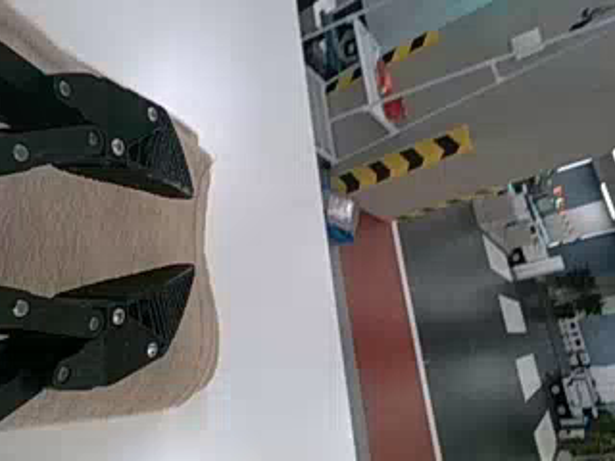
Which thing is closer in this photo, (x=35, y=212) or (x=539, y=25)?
(x=35, y=212)

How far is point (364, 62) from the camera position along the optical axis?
1972 millimetres

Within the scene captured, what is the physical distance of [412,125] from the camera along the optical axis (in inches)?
80.22

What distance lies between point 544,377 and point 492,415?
4.270m

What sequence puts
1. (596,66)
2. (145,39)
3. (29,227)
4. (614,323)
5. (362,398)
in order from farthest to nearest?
(614,323) > (362,398) > (596,66) > (145,39) > (29,227)

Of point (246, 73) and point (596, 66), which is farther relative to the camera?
point (596, 66)

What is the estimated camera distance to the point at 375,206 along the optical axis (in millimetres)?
2631

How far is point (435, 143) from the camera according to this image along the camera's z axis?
2.044m

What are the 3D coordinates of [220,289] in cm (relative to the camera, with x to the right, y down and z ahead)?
(-7.0, 4.7, 34.3)

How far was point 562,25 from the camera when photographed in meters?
1.786

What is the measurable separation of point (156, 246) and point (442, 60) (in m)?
2.180

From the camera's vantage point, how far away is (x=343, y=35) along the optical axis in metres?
2.528

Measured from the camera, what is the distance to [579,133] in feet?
6.544

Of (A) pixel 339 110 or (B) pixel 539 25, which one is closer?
(B) pixel 539 25

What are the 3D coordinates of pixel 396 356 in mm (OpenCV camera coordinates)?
(565, 792, 2593)

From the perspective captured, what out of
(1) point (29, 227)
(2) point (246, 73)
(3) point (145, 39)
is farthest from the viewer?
(2) point (246, 73)

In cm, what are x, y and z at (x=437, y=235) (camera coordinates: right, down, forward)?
(131.9, 4.9, 415.3)

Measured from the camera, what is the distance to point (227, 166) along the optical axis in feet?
1.290

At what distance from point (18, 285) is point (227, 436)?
6.93 inches

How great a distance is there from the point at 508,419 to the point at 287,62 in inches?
196.28

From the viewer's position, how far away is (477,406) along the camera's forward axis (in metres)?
3.643

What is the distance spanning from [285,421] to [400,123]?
195.1cm

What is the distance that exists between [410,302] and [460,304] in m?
1.364
